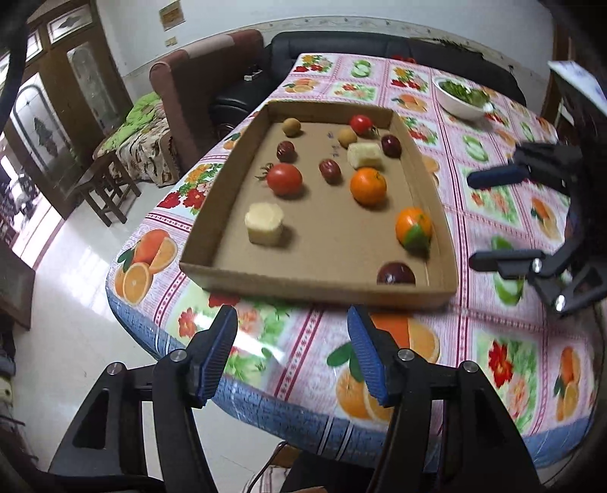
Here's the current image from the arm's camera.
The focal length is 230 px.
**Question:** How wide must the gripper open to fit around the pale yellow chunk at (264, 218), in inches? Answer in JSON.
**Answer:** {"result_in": 1.2}

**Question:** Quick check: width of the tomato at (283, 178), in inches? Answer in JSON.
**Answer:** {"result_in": 1.4}

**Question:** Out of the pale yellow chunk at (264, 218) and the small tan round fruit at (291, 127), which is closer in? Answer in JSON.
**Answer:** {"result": "pale yellow chunk"}

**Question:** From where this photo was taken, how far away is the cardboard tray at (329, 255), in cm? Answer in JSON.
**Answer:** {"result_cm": 19.2}

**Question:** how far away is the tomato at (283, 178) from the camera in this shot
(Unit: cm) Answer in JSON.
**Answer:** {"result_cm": 21.4}

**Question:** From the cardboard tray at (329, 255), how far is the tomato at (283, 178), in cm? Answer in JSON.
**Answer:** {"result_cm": 8.5}

